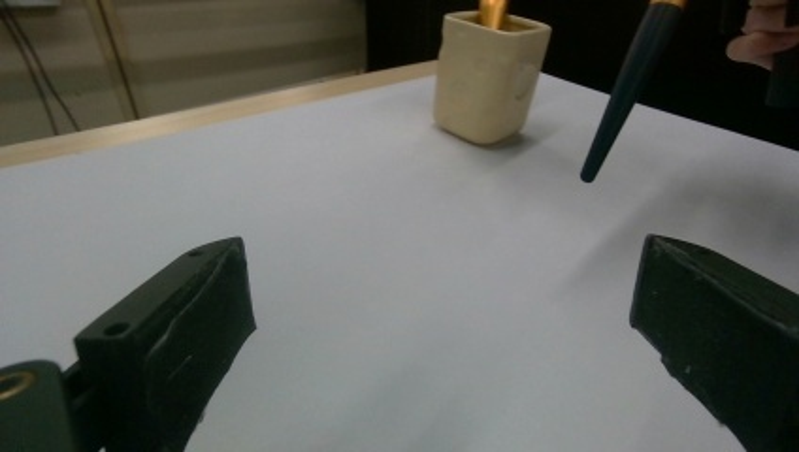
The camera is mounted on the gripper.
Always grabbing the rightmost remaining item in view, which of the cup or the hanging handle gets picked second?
The cup.
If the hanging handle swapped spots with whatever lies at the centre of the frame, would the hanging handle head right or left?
Left.
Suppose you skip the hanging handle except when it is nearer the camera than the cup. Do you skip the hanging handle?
No.
